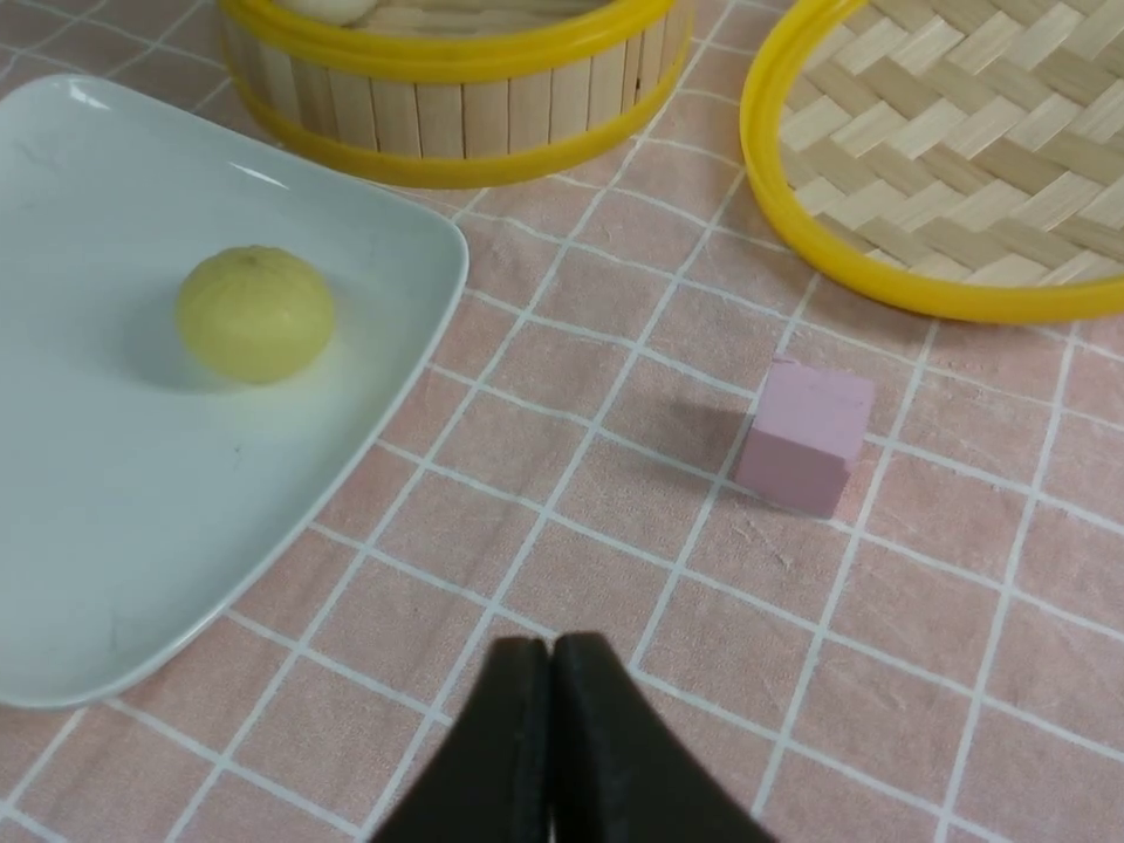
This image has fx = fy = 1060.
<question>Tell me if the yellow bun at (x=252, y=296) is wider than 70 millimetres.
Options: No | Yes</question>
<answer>No</answer>
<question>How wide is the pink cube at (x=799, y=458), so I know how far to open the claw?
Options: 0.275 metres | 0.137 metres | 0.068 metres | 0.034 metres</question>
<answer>0.034 metres</answer>
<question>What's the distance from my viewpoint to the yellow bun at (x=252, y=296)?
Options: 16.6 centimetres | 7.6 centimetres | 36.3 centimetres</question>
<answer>36.3 centimetres</answer>
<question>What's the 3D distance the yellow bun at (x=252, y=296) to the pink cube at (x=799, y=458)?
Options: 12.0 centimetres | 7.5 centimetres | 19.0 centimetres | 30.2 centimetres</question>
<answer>19.0 centimetres</answer>
